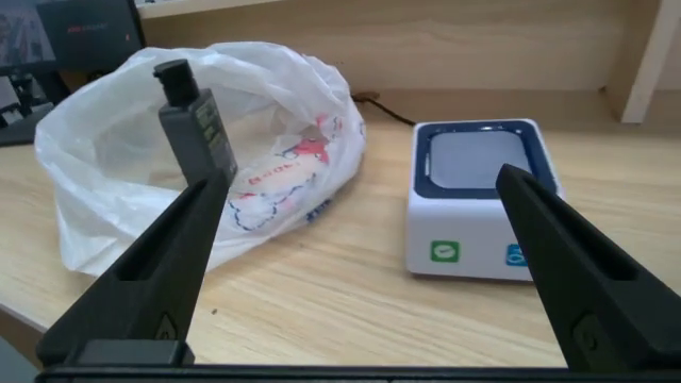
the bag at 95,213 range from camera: 0.289 meters.
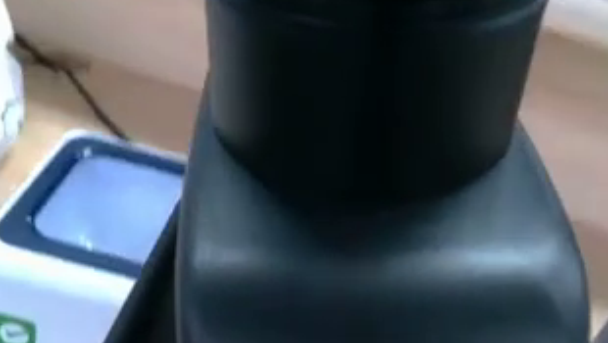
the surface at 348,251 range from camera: 0.059 meters.
